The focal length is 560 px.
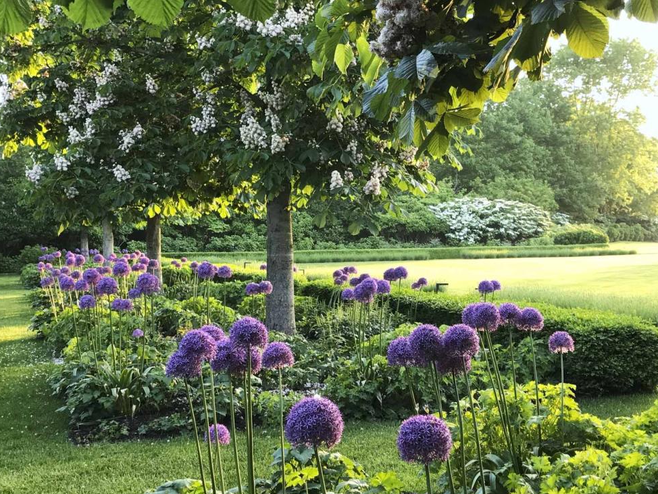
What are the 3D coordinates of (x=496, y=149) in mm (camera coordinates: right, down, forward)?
(11715, -6831, 38527)

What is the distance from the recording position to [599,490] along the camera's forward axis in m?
1.88

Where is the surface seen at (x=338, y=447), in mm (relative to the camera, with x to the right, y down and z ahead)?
(80, 1589, 4440)

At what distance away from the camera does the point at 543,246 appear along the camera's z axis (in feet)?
90.2

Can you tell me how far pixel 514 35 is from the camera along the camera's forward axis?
3.88ft

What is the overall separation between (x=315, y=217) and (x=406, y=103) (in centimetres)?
435

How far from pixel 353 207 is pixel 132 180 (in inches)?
108

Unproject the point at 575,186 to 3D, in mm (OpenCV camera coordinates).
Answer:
(17311, -4275, 38569)

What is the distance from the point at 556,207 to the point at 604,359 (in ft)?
111

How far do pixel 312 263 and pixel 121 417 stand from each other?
15312 mm

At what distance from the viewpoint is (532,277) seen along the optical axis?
14552mm

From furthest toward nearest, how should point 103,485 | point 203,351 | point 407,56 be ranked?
point 103,485, point 203,351, point 407,56

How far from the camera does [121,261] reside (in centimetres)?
750

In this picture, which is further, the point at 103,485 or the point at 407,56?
the point at 103,485

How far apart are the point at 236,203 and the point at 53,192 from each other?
3516 millimetres

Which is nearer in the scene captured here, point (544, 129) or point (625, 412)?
point (625, 412)

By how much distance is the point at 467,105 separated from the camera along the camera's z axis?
5.75 feet

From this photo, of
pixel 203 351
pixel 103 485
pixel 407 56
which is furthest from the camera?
pixel 103 485

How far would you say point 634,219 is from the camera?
136ft

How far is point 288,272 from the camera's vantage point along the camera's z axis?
25.0 ft

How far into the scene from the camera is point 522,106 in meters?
39.3

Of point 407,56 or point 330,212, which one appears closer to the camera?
point 407,56

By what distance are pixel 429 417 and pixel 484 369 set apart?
124 inches
